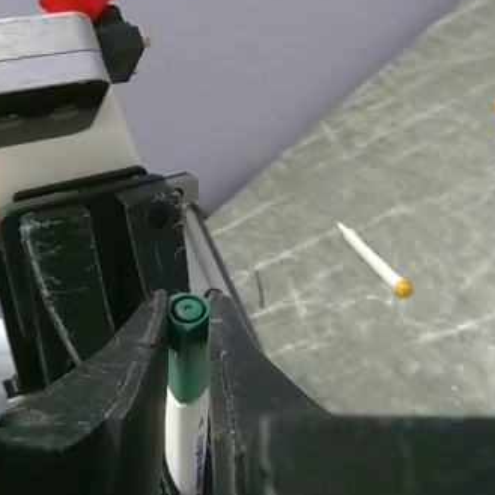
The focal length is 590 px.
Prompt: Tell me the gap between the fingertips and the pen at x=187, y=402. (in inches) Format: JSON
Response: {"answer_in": 1.2}

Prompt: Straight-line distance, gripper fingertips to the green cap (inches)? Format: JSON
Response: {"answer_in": 0.7}

